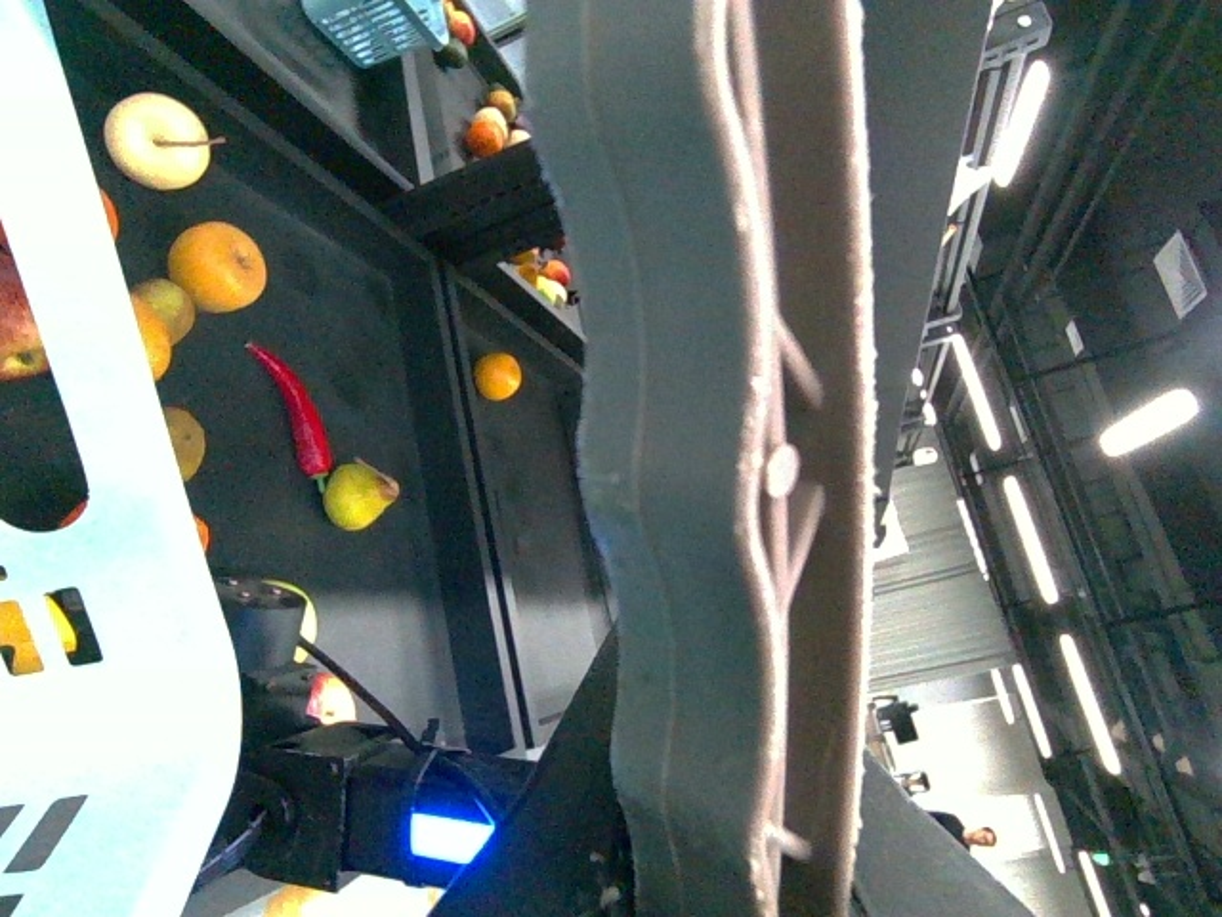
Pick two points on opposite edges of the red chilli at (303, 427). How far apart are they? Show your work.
Physical size: about 12.5 cm
Edge pixels: (270, 352), (324, 473)
Size in the image = sqrt((324 - 270)^2 + (473 - 352)^2) = 133 px
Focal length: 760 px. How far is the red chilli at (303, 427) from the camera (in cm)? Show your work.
Distance from the camera = focal length * physical size / size in the image = 760 * 12.5 / 133 = 71.4 cm
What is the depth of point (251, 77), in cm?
75.9
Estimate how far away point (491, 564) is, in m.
0.935
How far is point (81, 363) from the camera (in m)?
0.187
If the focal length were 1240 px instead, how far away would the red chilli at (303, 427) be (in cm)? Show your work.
Distance from the camera = focal length * physical size / size in the image = 1240 * 12.5 / 133 = 116.5 cm
